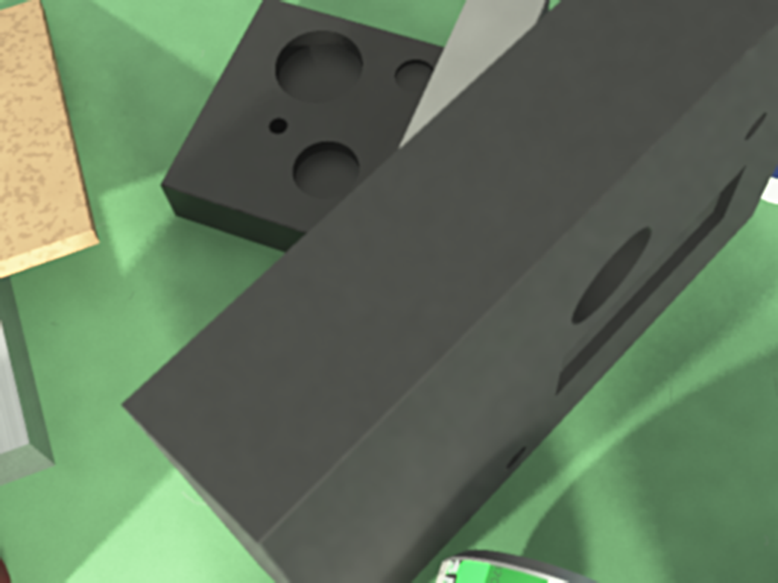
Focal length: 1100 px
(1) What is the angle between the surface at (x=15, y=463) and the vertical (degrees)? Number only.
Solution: 0
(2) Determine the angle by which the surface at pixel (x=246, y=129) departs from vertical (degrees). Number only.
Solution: 90
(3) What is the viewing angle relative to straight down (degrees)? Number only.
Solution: 25
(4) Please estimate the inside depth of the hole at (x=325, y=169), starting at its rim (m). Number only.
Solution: 0.007
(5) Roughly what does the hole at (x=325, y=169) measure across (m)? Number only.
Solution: 0.025
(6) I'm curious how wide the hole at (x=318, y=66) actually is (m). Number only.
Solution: 0.034
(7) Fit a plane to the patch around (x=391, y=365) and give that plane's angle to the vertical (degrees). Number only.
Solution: 90
